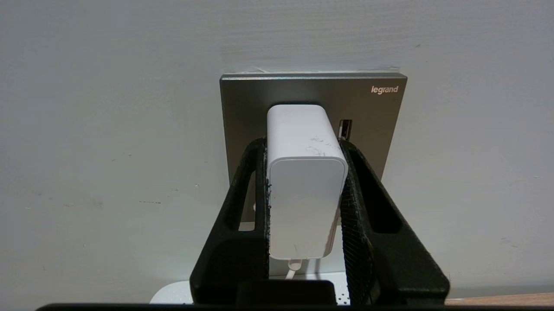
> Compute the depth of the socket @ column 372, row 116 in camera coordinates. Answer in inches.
It's about 6 in away.
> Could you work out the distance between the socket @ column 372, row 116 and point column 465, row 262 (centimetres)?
Estimated: 17 cm.
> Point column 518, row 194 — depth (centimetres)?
It's 19 cm away.
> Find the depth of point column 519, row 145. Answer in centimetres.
Roughly 17 cm from the viewpoint.
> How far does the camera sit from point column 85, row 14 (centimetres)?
Roughly 12 cm.
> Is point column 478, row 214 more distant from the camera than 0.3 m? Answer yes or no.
no
